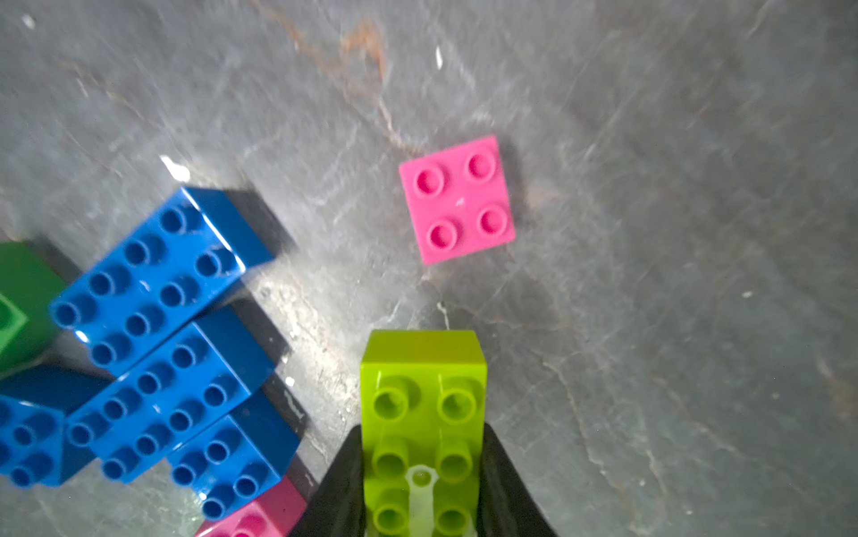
Query: Could you tell me whether the pink brick seen at <454, 183> would fit into a gap 2in wide? Write 1 for yes and 0 for no.
Result: 1
Query: Out of the blue building block seen at <189, 252> and the green brick seen at <424, 372>, which is closer in?
Result: the green brick
Query: Between the pink brick seen at <454, 183> and the green brick seen at <424, 372>, what's the distance? Round it.
Result: about 2in
